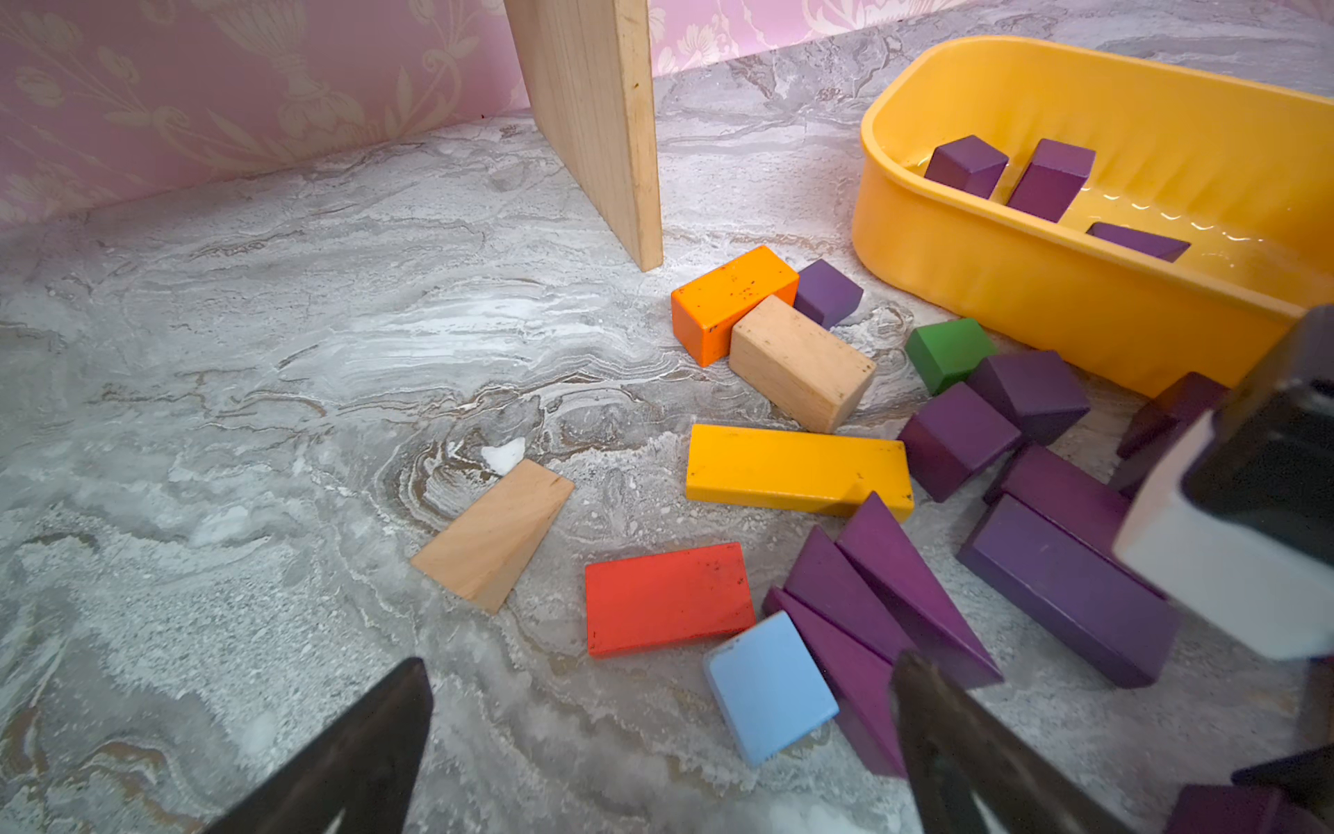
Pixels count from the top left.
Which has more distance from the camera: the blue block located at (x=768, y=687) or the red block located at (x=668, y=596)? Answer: The red block.
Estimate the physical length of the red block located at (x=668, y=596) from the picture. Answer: Roughly 0.06 meters.
